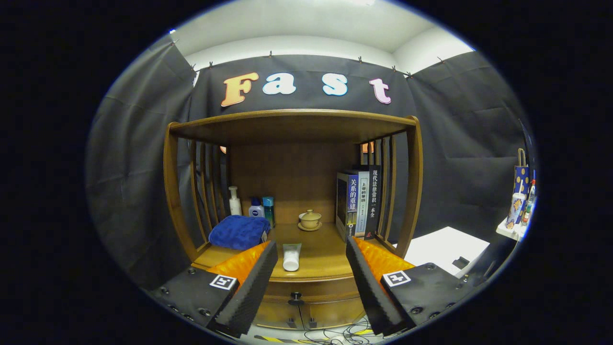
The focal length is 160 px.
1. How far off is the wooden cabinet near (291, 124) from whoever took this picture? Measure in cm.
About 34.6 cm from the camera.
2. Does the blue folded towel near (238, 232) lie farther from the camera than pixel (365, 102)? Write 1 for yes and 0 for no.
0
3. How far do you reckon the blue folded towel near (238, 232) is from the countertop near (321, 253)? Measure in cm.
Approximately 26.6 cm.
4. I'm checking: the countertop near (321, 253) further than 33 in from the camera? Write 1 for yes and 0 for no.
0
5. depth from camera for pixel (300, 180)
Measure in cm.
That's 65.2 cm.
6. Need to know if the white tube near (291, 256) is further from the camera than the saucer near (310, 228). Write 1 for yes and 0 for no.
0
